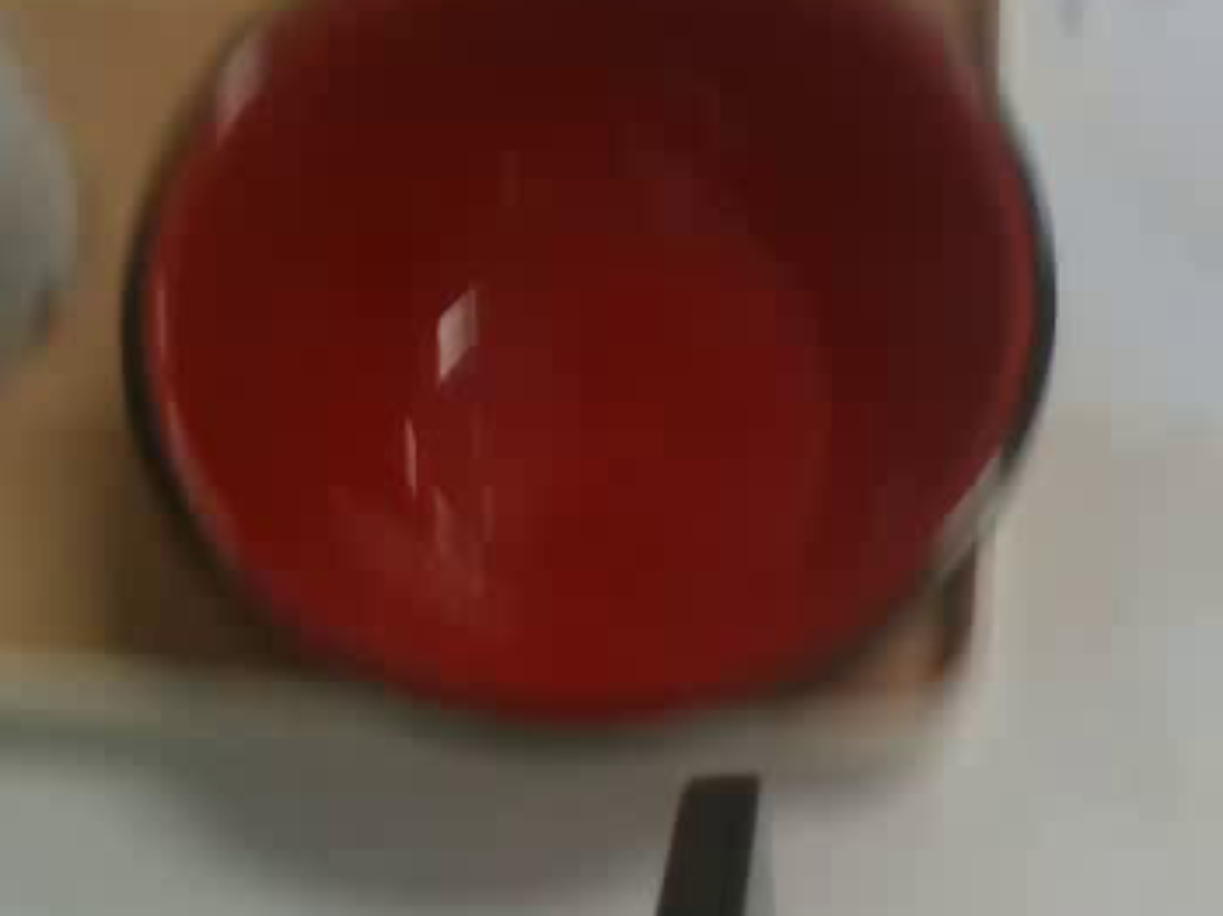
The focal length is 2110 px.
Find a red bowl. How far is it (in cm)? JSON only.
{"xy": [588, 302], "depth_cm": 39.2}
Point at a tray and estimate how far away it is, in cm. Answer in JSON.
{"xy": [50, 547], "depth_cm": 38.9}
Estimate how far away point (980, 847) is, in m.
0.37
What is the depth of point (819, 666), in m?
0.34
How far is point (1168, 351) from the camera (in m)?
0.42
